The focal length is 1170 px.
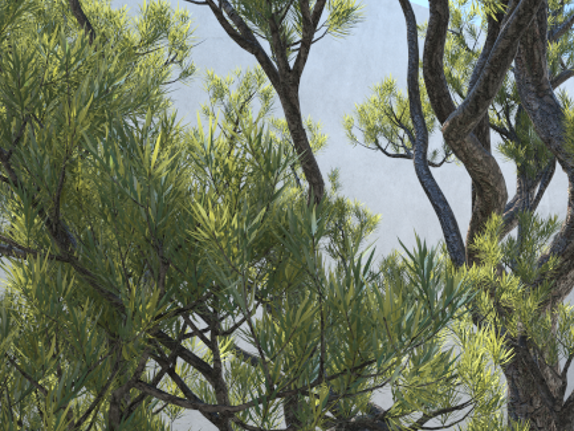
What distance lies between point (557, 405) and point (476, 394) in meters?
0.61

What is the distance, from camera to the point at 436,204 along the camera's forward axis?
2.58m

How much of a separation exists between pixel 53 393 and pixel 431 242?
200 inches

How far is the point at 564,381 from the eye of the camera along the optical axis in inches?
69.4

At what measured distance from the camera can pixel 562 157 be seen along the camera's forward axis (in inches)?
86.0

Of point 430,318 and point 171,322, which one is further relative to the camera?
point 171,322

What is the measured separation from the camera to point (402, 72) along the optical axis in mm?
5675

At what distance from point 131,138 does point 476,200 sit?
136cm

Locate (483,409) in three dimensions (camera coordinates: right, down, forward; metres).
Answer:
(0.22, 0.22, 1.30)

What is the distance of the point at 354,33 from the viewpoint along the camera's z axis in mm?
5534

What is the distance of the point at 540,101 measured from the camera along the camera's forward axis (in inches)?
87.4

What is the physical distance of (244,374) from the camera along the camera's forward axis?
4.08ft

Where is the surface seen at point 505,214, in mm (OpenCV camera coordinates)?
(499, -6, 2665)

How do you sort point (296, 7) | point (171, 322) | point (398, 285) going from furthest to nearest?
point (296, 7) → point (171, 322) → point (398, 285)

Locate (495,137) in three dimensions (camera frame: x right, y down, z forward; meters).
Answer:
(1.06, -0.40, 5.98)

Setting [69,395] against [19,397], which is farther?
[19,397]

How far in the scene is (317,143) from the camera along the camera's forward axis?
2996 millimetres

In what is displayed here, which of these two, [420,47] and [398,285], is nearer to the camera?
[398,285]

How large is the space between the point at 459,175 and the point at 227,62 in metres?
1.36

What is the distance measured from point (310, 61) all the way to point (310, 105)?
19 centimetres

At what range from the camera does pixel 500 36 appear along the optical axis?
168 cm

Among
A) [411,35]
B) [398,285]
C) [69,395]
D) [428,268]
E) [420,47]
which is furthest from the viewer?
[420,47]

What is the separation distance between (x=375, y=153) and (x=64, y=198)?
4791 mm
